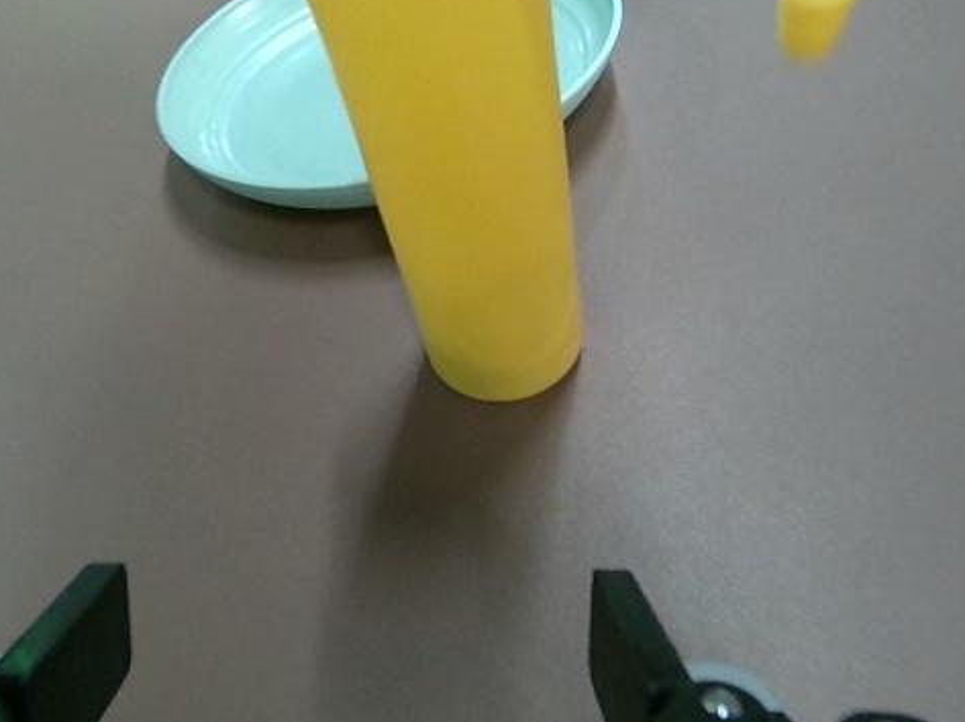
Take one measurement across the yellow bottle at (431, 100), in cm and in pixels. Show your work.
True size: about 4.2 cm
Edge pixels: (348, 109), (557, 88)
Size in pixels = sqrt((557 - 348)^2 + (109 - 88)^2) = 210 px
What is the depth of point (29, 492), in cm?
24.2
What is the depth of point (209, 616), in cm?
20.0
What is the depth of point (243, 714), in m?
0.180
